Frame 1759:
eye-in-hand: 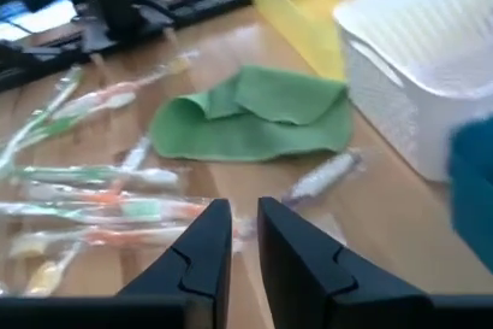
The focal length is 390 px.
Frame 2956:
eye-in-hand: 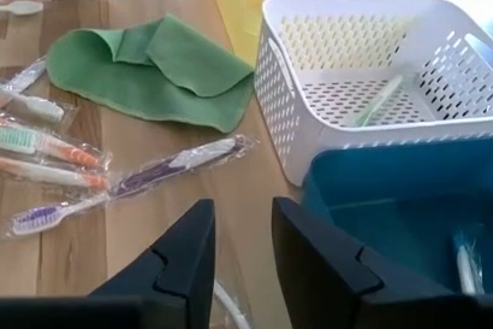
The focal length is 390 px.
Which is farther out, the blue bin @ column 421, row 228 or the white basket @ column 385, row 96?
the white basket
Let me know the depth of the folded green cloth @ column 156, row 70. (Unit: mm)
362 millimeters
